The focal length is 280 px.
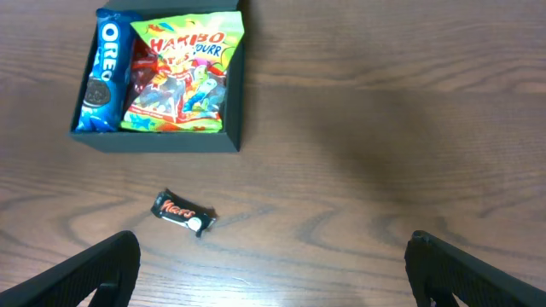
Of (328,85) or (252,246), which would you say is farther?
(328,85)

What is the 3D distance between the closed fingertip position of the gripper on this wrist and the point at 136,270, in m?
0.047

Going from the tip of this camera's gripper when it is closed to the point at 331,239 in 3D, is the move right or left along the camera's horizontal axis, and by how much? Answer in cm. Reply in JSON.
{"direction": "right", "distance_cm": 7.7}

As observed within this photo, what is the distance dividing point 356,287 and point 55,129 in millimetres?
488

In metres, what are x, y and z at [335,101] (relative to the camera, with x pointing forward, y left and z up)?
(0.404, -0.095, 0.073)

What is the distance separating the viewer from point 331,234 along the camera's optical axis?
35.0 centimetres

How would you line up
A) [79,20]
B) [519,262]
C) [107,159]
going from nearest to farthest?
1. [519,262]
2. [107,159]
3. [79,20]

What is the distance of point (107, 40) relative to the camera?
1.175ft

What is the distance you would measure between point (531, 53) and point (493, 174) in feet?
0.669

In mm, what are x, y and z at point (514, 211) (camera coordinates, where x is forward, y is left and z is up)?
(343, -306, -75)

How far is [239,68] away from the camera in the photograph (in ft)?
1.306

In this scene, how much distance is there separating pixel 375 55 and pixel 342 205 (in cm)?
23.8

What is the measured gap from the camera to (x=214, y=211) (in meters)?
0.369

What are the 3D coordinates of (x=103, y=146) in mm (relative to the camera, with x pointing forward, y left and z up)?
(367, 222, 8)

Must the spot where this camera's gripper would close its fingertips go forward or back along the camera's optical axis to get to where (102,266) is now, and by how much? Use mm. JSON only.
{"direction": "back", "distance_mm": 17}

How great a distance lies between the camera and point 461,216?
1.133 feet

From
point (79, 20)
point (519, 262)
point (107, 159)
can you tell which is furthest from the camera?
point (79, 20)

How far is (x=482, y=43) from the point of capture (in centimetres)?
41.6

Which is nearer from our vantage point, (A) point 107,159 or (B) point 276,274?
(B) point 276,274

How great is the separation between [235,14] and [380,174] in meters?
0.278

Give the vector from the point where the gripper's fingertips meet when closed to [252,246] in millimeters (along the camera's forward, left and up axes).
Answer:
(257, 22, -86)

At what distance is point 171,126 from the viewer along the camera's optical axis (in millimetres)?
333

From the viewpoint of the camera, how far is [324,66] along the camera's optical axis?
42.3 cm

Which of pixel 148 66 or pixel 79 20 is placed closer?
pixel 148 66

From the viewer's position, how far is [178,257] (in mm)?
354

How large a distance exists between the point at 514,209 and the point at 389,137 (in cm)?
17.2

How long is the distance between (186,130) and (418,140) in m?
0.308
